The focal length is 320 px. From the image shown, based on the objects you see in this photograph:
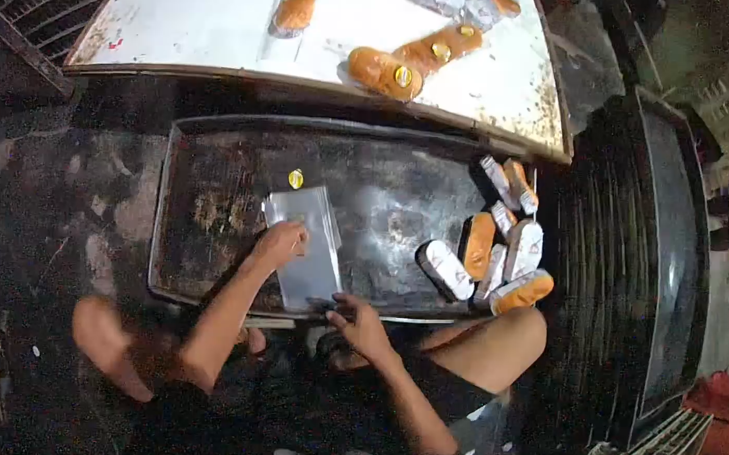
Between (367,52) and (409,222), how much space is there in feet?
1.146

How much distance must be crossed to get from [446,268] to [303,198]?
32.0 centimetres

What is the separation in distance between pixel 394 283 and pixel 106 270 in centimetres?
75.0

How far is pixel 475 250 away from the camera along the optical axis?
656mm

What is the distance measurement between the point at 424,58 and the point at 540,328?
21.32 inches

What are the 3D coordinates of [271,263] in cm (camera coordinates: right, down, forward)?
(-15.9, 6.4, 53.2)

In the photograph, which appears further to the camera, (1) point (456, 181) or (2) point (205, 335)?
(1) point (456, 181)

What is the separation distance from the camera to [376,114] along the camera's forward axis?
684 mm

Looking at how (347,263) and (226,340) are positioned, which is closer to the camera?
(226,340)

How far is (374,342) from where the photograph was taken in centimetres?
44.0

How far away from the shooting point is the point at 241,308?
45.1 cm

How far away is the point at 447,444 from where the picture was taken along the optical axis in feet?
1.212

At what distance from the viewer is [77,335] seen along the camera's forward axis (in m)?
0.309

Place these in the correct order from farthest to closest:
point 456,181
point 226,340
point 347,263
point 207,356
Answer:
point 456,181
point 347,263
point 226,340
point 207,356

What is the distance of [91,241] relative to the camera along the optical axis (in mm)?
647

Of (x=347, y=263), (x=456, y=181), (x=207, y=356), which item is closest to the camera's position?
(x=207, y=356)

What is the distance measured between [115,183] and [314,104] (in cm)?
61.2

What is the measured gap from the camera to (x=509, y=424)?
78.2cm

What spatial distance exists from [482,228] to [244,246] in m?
0.499

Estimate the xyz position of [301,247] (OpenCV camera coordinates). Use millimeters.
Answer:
(-118, 38, 597)

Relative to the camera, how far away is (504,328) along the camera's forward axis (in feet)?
1.706

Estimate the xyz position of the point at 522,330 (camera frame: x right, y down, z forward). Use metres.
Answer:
(0.295, 0.190, 0.516)
